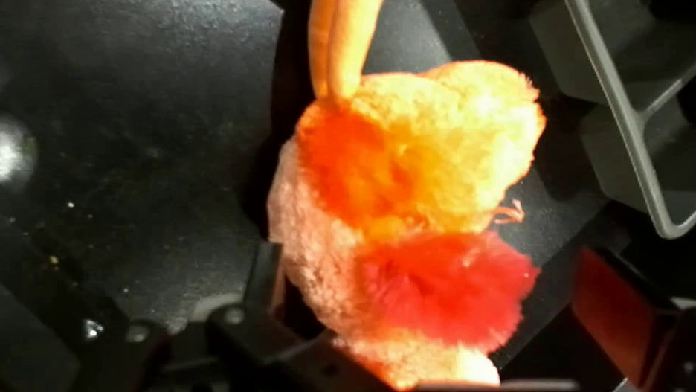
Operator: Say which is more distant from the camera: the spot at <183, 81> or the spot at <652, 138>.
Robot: spot at <652, 138>
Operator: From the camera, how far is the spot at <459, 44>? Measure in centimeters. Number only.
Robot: 24.9
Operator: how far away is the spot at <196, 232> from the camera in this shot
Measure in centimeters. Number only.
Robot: 21.7
